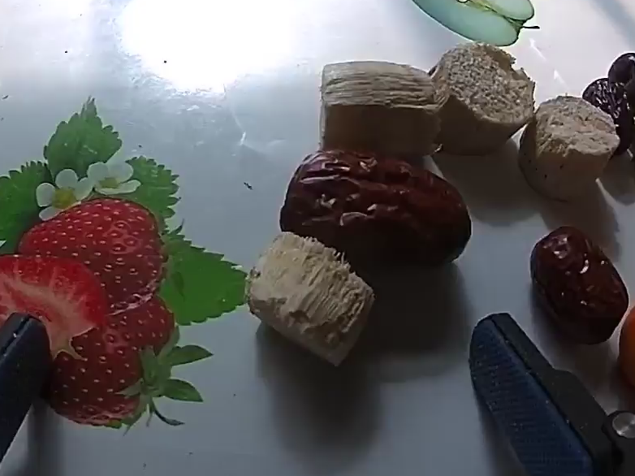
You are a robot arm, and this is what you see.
1. If I put my fingers on the right side of the dark date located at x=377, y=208, from the camera's view, are they between the dark date and the small red fruit located at x=58, y=292?
No
2. Dragging the mouse pointer from the dark date to the small red fruit located at x=58, y=292 in this image, which way would it move, right or left?
Left
